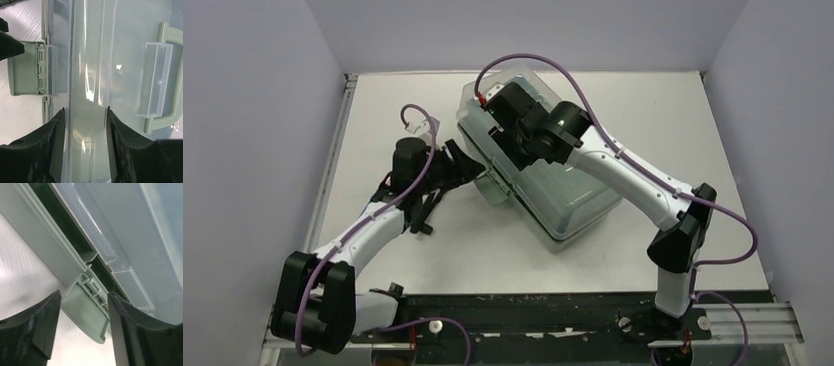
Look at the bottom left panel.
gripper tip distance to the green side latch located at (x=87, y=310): 5 centimeters
